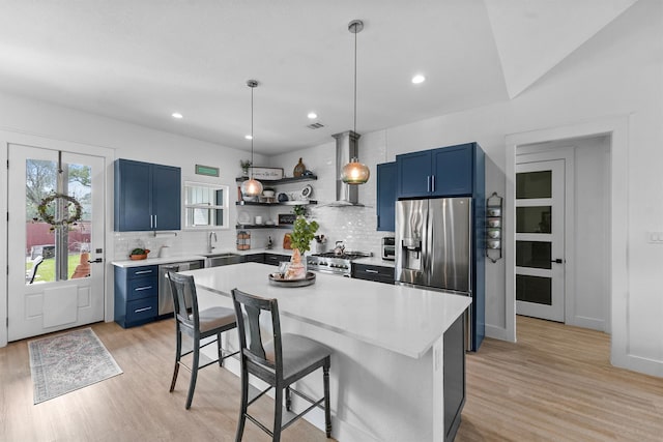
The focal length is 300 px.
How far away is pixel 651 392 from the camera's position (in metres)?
2.54

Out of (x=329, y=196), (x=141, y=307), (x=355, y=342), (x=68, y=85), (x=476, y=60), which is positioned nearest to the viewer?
(x=355, y=342)

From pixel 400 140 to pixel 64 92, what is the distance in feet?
13.9

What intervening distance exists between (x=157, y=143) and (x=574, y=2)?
5.19 metres

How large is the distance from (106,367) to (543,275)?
5.47m

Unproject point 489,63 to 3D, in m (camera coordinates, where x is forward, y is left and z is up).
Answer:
(2.79, -1.45, 1.45)

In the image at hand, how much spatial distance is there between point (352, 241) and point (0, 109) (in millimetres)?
4793

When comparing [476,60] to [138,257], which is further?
[138,257]

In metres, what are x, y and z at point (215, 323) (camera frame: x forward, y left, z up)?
(2.49, 0.95, -0.84)

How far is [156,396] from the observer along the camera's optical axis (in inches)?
98.4

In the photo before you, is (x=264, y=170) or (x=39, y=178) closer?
(x=39, y=178)

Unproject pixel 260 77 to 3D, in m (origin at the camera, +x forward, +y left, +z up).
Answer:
(3.04, 0.71, 1.45)

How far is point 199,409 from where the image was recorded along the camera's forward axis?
235 cm

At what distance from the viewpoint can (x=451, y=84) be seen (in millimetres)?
3203

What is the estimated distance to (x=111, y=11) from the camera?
2.09 m

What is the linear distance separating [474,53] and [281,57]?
1.68 m

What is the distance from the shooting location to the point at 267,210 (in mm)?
6523

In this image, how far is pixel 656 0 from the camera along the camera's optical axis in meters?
2.22

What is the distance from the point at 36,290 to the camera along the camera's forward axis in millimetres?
3732

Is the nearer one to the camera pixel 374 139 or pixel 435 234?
pixel 435 234

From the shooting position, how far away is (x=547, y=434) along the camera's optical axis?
2062 millimetres

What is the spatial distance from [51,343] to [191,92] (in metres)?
3.34

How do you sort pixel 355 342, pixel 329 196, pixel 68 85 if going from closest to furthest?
pixel 355 342 → pixel 68 85 → pixel 329 196
